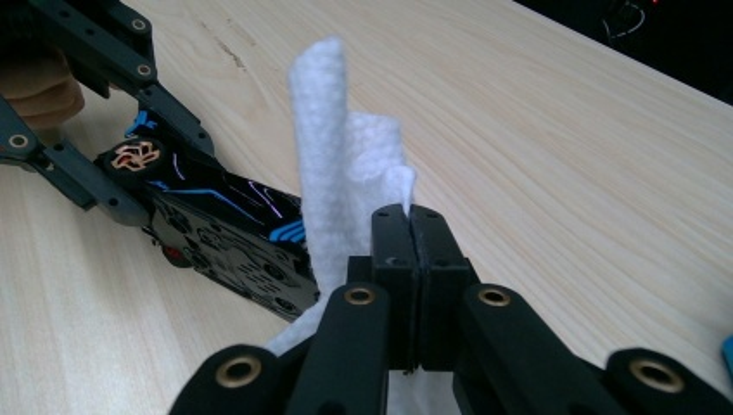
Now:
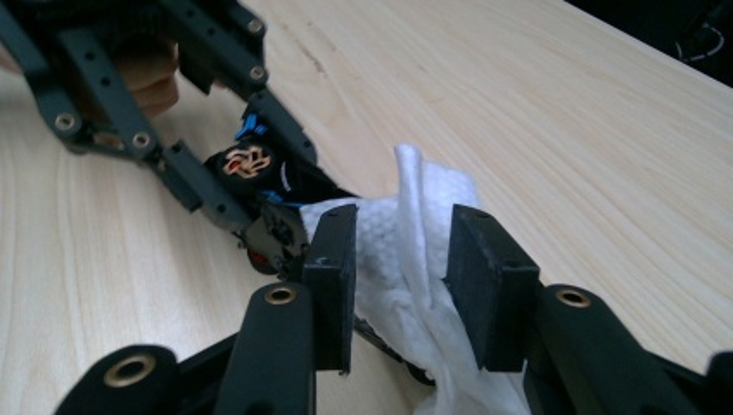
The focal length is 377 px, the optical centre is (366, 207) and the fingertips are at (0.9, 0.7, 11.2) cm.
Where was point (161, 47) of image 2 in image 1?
[49, 52]
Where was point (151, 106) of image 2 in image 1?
[52, 112]
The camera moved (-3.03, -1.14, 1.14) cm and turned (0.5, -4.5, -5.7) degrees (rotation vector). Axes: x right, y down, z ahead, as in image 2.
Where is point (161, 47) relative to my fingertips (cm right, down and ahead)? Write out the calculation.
Same point in image 1: (49, 52)
Lens distortion: small
With the camera's turn undone = (49, 52) rotated by (-0.5, 4.5, 5.7) degrees = (113, 37)
Disparity in x = 113 - 161 = -48 px
Pixels from centre = 113 - 366 = -253 px
Depth = (focal length × move right - pixels from centre × move ahead) / disparity = (377 × (-3.03) - (-253) × 1.14) / (-48) = (-1142.31 - (-288.42)) / (-48) = -853.89 / (-48) = 17.8 cm
Right of the camera = (x - centre x) × depth / focal length = (161 - 366) × 17.8 / 377 = -9.7 cm
Down from the camera = (y - centre y) × depth / focal length = (47 - 207) × 17.8 / 377 = -7.6 cm
From the fingertips = (right, down, depth) - fingertips = (-9.7, -7.6, 17.8) - (0.9, 0.7, 11.2) = (-10.6, -8.3, 6.6) cm
Would the fingertips close on that exact spot? no
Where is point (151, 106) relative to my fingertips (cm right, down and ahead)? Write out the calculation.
Same point in image 1: (52, 112)
Lens distortion: small
With the camera's turn undone = (52, 112) rotated by (-0.5, 4.5, 5.7) degrees = (110, 93)
Disparity in x = 110 - 151 = -41 px
Pixels from centre = 110 - 366 = -256 px
Depth = (focal length × move right - pixels from centre × move ahead) / disparity = (377 × (-3.03) - (-256) × 1.14) / (-41) = (-1142.31 - (-291.84)) / (-41) = -850.47 / (-41) = 20.7 cm
Right of the camera = (x - centre x) × depth / focal length = (151 - 366) × 20.7 / 377 = -11.8 cm
Down from the camera = (y - centre y) × depth / focal length = (106 - 207) × 20.7 / 377 = -5.5 cm
From the fingertips = (right, down, depth) - fingertips = (-11.8, -5.5, 20.7) - (0.9, 0.7, 11.2) = (-12.7, -6.2, 9.5) cm
Would the fingertips close on that exact spot? no
